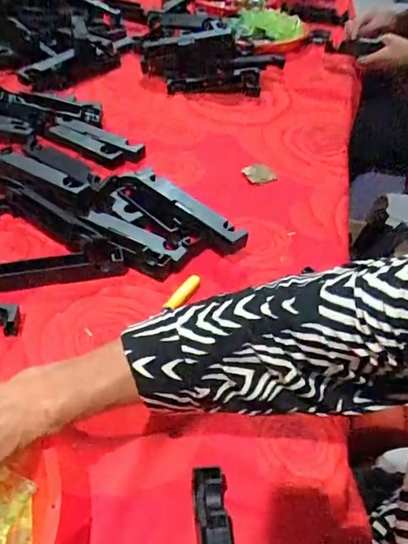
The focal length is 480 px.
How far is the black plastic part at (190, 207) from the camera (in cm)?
67.1
